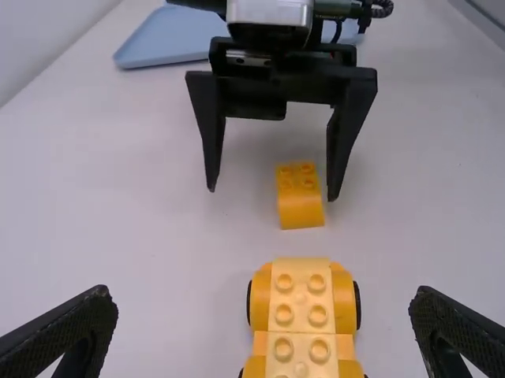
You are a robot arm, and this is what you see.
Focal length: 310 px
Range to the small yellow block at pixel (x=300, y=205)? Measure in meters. 0.220 m.
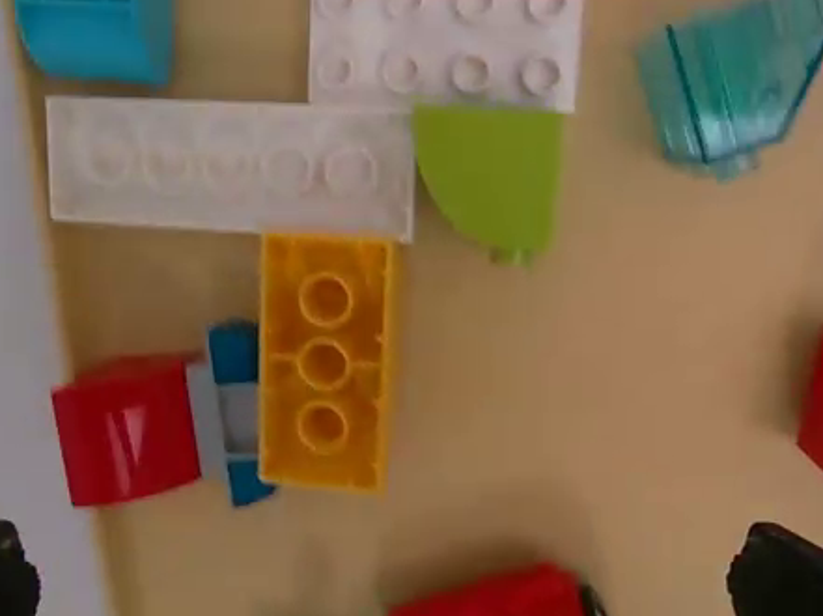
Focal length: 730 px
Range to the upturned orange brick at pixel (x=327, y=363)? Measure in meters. 0.185 m.
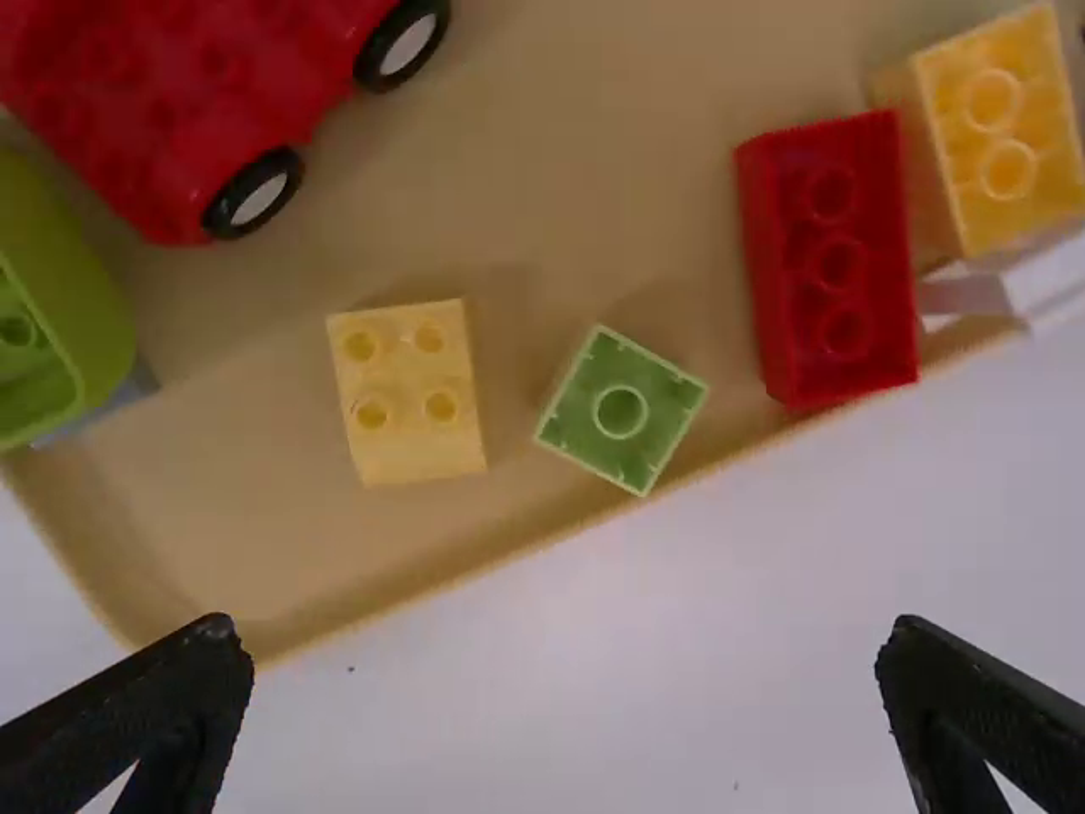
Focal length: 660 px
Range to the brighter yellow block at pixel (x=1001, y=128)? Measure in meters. 0.152 m.
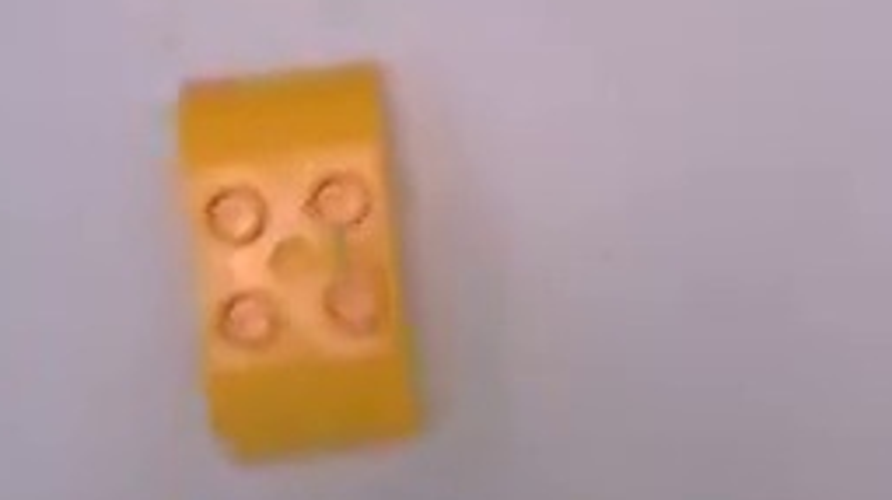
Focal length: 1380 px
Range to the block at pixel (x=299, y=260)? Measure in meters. 0.210 m.
